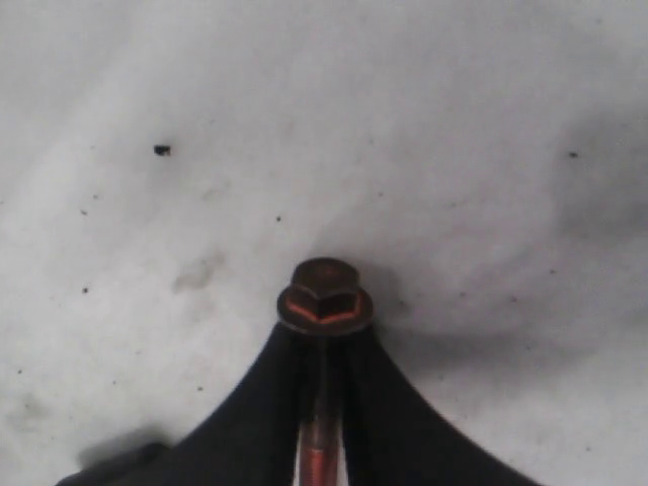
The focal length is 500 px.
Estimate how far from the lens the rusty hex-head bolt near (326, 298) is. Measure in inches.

4.0 inches

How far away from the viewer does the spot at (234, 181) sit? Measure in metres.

0.112 metres

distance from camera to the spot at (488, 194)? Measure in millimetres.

103 millimetres

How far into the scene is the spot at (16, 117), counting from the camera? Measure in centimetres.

11.6 centimetres

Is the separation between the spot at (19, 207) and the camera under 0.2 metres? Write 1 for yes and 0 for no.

1

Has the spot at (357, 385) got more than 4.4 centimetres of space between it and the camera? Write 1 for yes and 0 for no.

1

